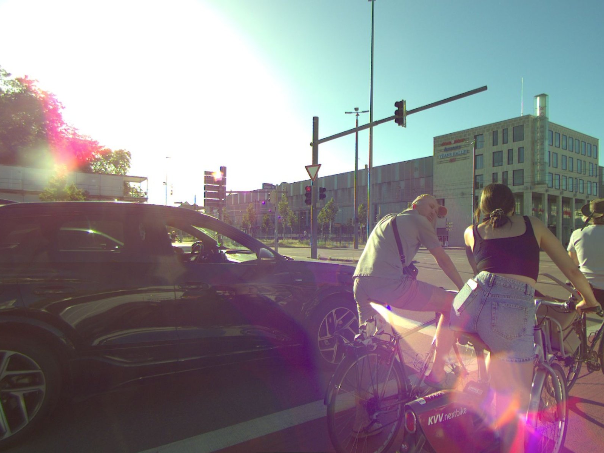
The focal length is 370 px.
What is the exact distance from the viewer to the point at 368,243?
262 cm

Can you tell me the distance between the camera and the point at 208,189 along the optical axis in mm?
32756

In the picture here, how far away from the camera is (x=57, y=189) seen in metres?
25.1

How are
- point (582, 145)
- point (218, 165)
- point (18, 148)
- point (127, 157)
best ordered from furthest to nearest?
point (582, 145) > point (127, 157) > point (18, 148) > point (218, 165)

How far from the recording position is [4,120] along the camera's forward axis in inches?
1727

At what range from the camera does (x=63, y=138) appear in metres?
48.7

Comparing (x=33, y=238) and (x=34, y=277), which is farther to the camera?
(x=33, y=238)

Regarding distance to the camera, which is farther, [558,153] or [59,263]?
[558,153]

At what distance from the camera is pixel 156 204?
373 cm

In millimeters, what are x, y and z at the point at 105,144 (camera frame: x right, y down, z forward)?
(-35975, -14442, 67451)

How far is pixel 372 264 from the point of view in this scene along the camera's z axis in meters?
2.48

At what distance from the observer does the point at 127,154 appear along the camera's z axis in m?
66.4

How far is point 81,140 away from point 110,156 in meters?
5.28

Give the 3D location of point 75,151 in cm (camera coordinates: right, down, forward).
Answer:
(-3221, -1028, 5239)

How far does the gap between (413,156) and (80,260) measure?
81.0 metres

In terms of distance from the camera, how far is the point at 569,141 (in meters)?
69.2

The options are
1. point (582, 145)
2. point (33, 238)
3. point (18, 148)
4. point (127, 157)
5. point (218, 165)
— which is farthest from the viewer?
point (582, 145)

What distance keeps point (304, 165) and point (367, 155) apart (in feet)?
16.0

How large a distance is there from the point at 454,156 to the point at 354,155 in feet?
125

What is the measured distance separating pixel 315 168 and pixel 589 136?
81773 mm

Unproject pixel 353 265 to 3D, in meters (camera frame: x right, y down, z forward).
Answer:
(0.36, 0.27, 2.63)

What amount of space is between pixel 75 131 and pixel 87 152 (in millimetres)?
12204

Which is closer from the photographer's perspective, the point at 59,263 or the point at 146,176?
the point at 59,263
